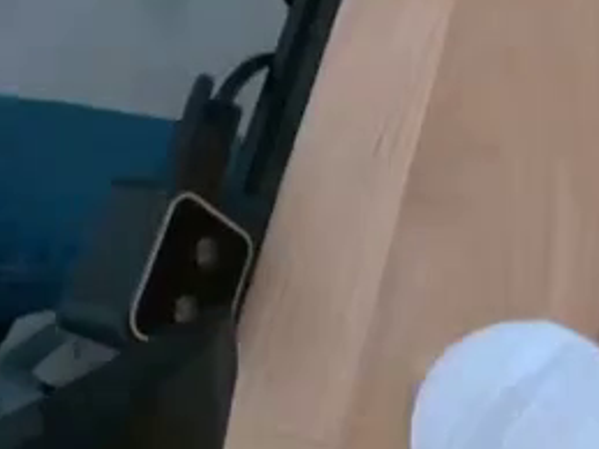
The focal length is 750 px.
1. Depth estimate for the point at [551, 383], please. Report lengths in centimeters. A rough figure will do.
~14 cm
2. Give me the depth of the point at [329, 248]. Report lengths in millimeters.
~245 mm
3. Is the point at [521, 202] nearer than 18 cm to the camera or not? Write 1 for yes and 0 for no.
0
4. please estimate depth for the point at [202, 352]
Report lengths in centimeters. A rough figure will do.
~9 cm
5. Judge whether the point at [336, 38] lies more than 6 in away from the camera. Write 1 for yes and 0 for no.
1
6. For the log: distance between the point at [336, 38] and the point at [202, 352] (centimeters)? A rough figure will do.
~20 cm
